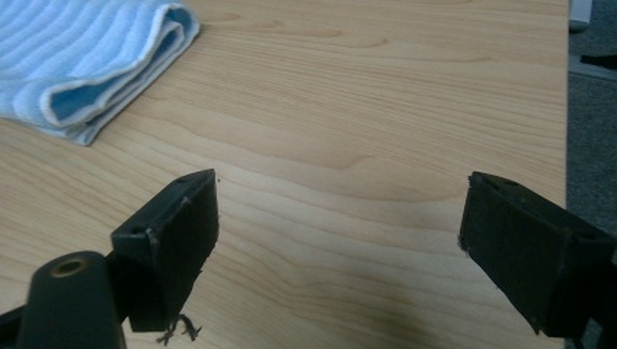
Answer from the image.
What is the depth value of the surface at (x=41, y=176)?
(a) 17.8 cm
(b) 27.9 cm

a

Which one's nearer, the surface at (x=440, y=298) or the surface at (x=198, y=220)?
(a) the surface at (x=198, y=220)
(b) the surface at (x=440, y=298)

a

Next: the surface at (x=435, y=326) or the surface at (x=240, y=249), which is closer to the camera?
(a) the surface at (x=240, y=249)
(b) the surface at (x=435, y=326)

b

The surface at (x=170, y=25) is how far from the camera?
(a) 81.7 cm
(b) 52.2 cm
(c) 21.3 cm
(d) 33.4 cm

c

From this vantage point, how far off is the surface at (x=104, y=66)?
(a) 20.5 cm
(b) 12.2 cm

a

